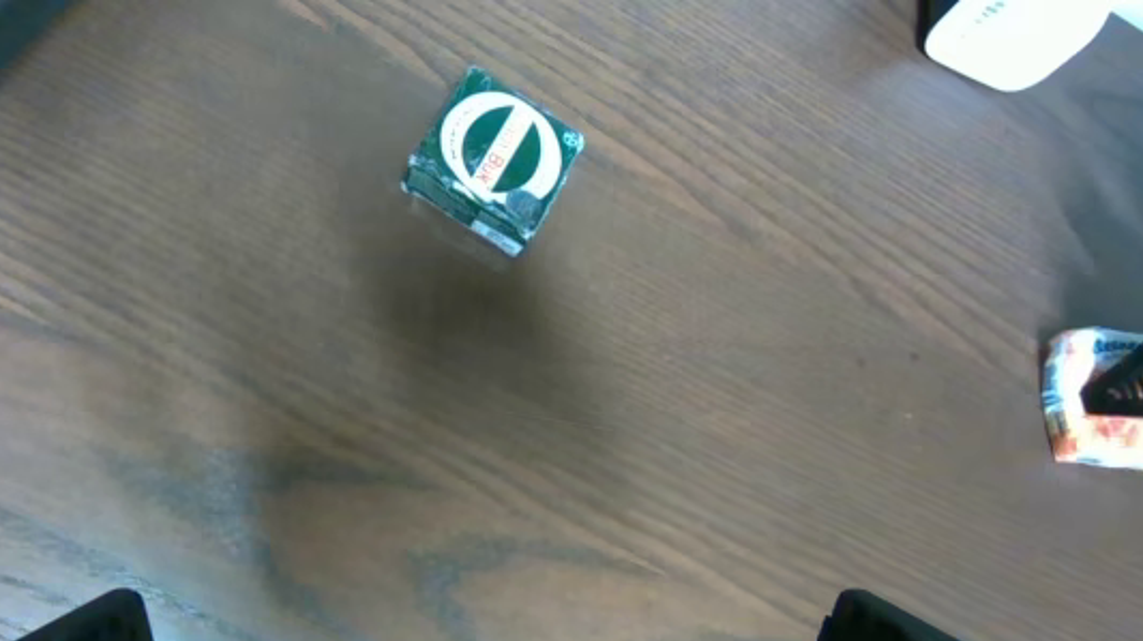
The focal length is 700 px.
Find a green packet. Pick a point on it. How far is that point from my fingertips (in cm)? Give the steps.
Where the fingertips would meet: pixel (473, 634), depth ≈ 9.5 cm
Green packet: pixel (498, 151), depth ≈ 30.7 cm
Forward = object depth − fingertip depth = 30.7 − 9.5 = 21.2 cm
Right of the fingertips ≈ 0.9 cm
Down from the fingertips ≈ -13.8 cm
Straight-line distance = √(forward² + right² + down²) = √(21.2² + 0.9² + (-13.8)²) = 25.3 cm
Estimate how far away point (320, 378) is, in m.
0.284
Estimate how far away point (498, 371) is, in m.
0.308
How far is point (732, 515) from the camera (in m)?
0.326
